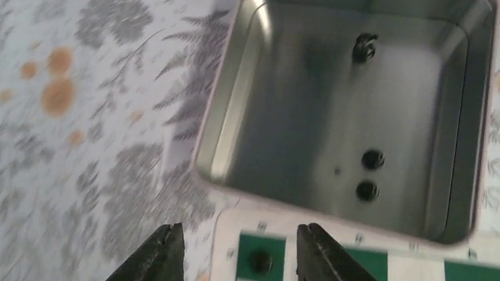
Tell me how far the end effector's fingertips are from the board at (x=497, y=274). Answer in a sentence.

It measures 23.8 cm.

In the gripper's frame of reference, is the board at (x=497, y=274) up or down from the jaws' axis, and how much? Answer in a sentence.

Move 12.5 cm down.

